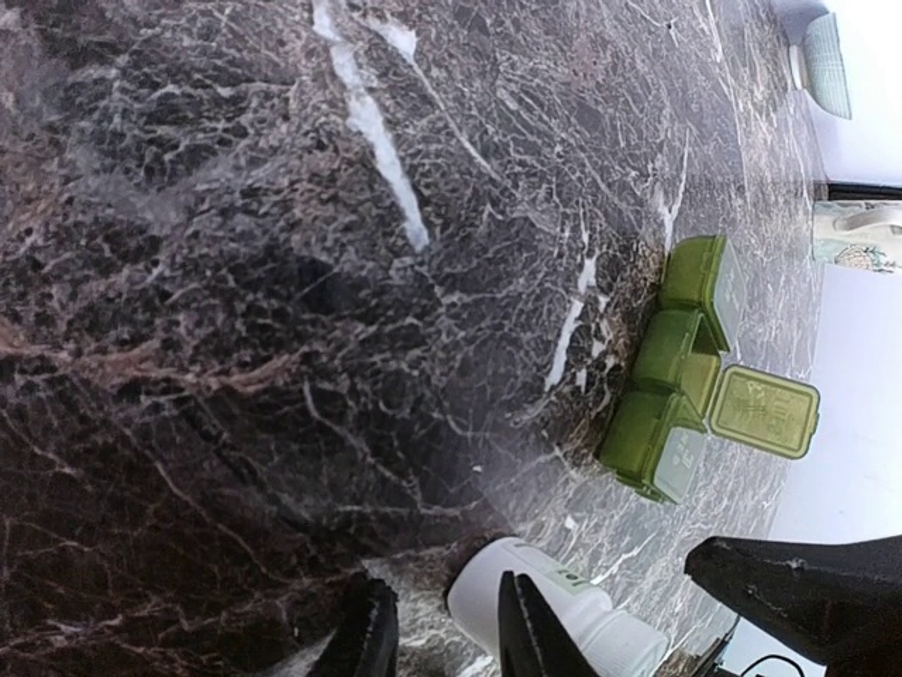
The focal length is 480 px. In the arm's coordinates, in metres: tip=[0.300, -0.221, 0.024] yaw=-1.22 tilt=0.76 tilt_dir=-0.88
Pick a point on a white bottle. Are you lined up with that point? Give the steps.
White bottle: at (622, 648)
Spot straight below the gripper: (412, 570)
Offset right in the picture ~ 0.018 m
Offset up in the picture ~ -0.008 m
Picture right, in the arm's axes = (cos(yaw), sin(yaw)) = (cos(-1.22), sin(-1.22)) = (0.344, -0.939)
Picture up, in the arm's axes = (-sin(yaw), cos(yaw)) = (0.939, 0.344)
Move = offset right * picture right + offset up * picture up = 0.018 * (0.344, -0.939) + (-0.008) * (0.939, 0.344) = (-0.001, -0.020) m
New position = tip + move = (0.300, -0.221) + (-0.001, -0.020) = (0.299, -0.241) m
Distance to move = sqrt((-0.001)**2 + (-0.020)**2) = 0.02002 m
Lined up (within 0.02 m)? 0.02002 >= 0.02, so no
